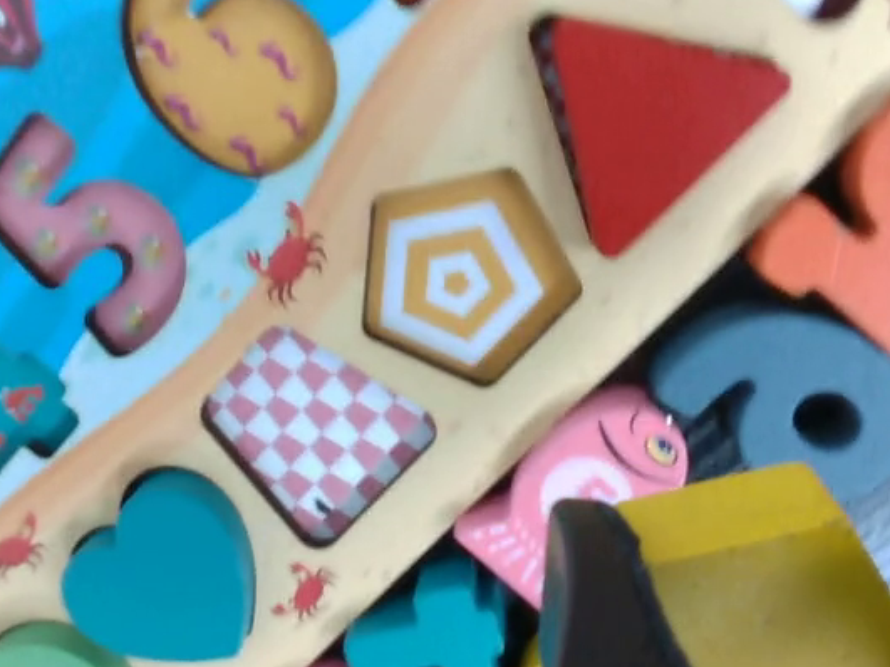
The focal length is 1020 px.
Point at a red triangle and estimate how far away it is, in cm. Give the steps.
Pixel: (644, 113)
Edges: (554, 19), (703, 171)
Size in the image = √((703 - 554)² + (171 - 19)²) = 213 px
True size ≈ 3.1 cm
Distance = focal length × true size / size in the image = 1020 × 3.1 / 213 = 14.8 cm
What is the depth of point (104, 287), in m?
0.177
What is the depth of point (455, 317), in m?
0.172
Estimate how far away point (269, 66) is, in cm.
16.4
